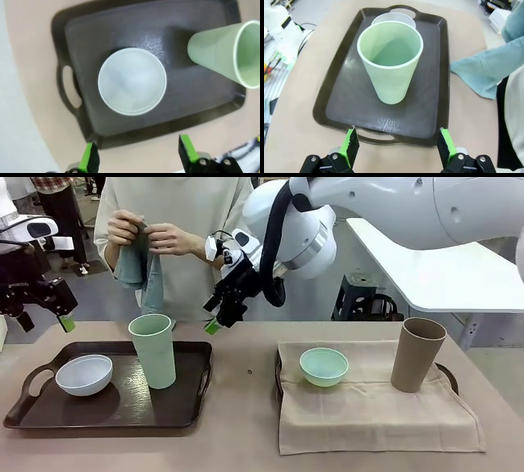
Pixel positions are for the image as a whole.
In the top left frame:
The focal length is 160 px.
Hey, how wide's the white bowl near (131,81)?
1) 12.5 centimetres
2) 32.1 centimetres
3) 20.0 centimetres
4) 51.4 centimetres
1) 12.5 centimetres

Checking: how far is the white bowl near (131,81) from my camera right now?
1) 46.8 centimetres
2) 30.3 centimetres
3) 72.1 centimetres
2) 30.3 centimetres

